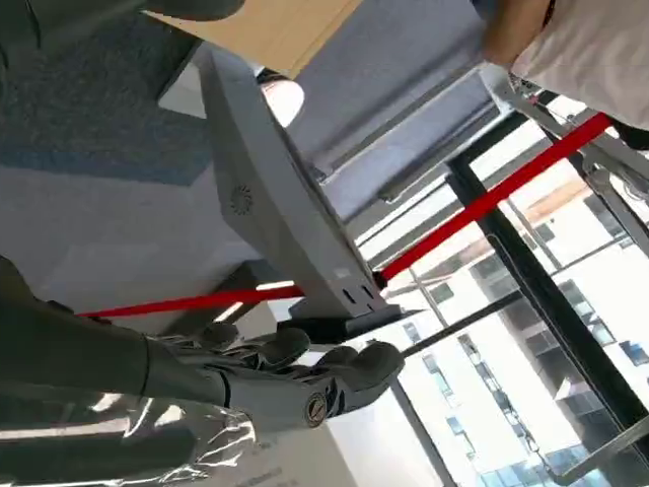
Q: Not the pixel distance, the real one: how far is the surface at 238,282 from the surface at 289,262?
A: 2.19 meters
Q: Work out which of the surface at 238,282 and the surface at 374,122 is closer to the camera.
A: the surface at 374,122
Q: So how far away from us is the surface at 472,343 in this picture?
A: 3.59 meters
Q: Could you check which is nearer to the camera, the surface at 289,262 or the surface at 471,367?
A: the surface at 289,262
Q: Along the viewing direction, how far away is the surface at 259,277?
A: 3.30 meters
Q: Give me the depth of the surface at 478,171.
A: 3.76 meters
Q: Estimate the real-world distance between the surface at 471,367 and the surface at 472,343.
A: 0.19 meters
